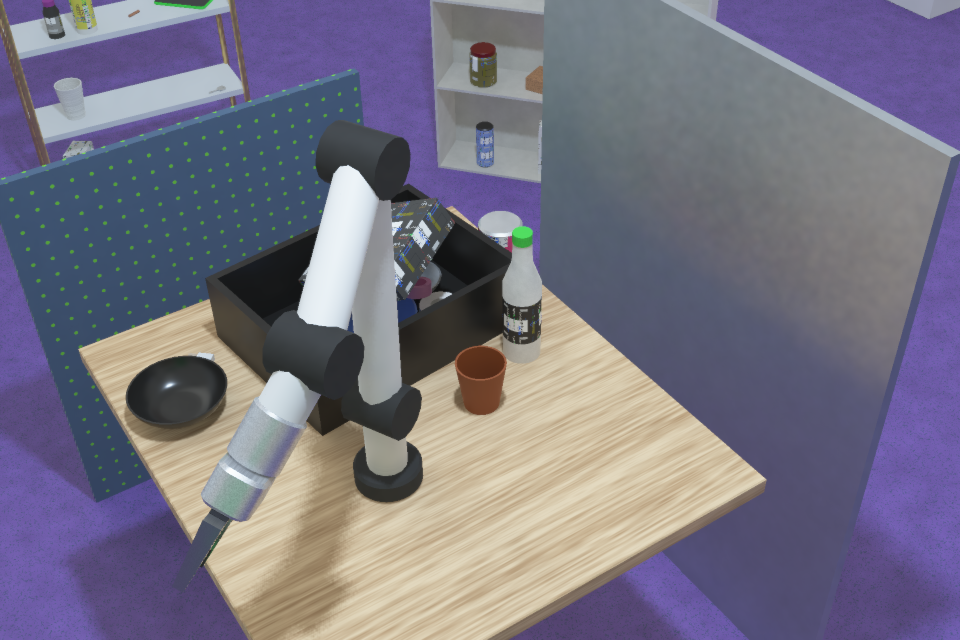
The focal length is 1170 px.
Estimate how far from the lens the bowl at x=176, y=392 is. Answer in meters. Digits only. 1.79
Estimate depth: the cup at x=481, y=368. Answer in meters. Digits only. 1.76
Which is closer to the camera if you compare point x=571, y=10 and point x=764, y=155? point x=764, y=155
